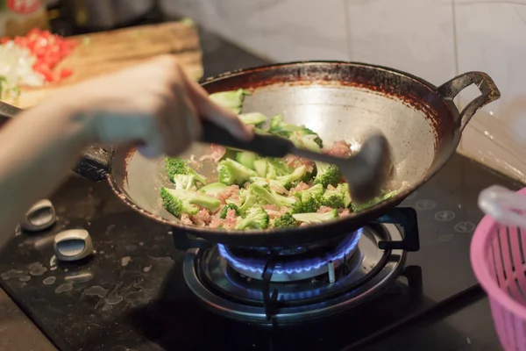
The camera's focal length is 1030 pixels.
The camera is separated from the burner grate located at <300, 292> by 1044 millimetres.
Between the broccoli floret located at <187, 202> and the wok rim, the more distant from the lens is the broccoli floret.
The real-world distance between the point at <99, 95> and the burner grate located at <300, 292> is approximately 334 millimetres.
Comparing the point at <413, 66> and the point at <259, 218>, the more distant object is the point at <413, 66>.
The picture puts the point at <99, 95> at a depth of 821 millimetres.
